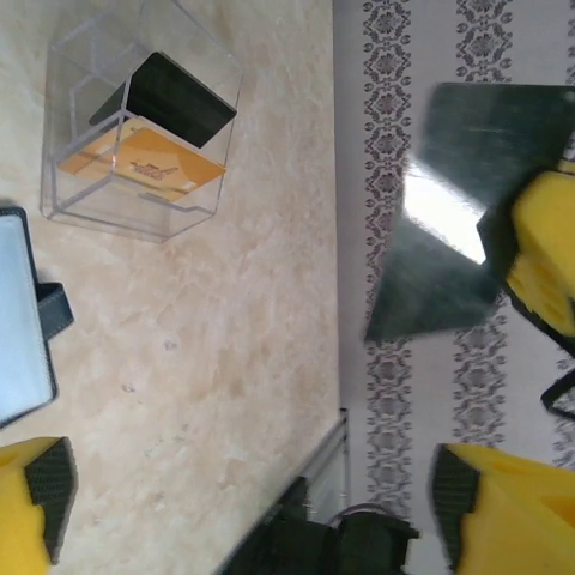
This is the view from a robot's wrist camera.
In 'from the camera, the glossy dark grey card at 460,216 is on the ___ of the black card at 173,96', which option is incorrect, right or left?
Left.

When painting this scene from back to front, would the orange-gold credit card at 143,161 be painted after the glossy dark grey card at 460,216?
No.

Suppose the camera faces due south. Is the glossy dark grey card at 460,216 on the west or east side of the black card at 173,96?
West.

If you pan a magnifier upward starting at the photo's bottom edge, which of the glossy dark grey card at 460,216 or the black card at 173,96 does it pass over first?
The glossy dark grey card.

A list sorted from nearest to farthest from the camera puts the glossy dark grey card at 460,216 before the black card at 173,96. Is that order wrong or correct?
Correct.

